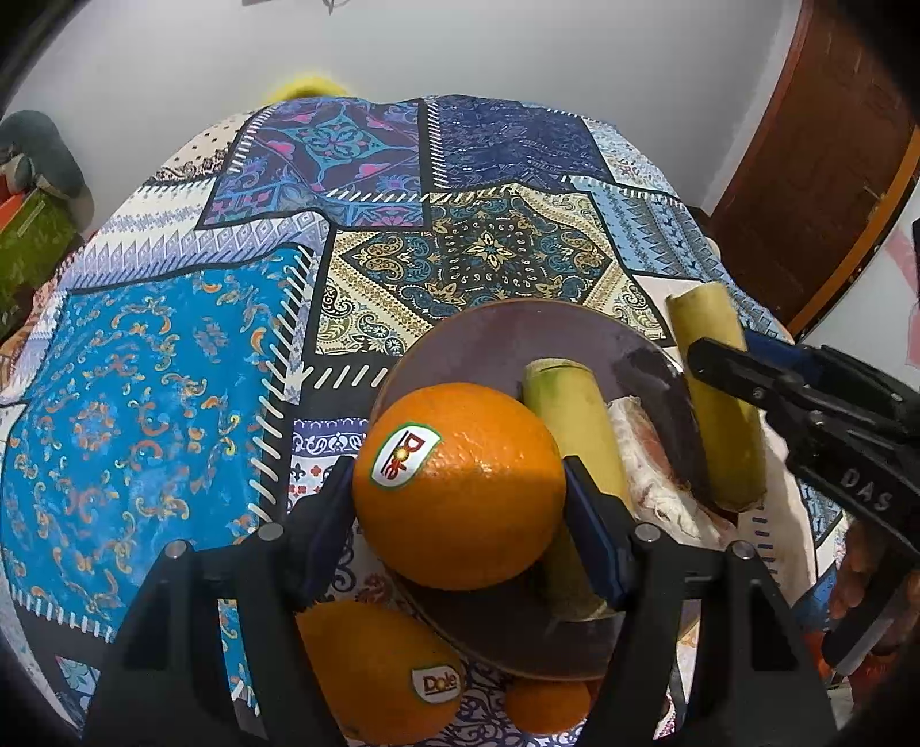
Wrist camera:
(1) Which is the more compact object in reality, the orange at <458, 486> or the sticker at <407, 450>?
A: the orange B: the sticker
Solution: B
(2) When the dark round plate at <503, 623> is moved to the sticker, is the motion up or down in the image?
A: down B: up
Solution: B
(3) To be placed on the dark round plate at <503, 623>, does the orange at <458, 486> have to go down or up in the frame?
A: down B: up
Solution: A
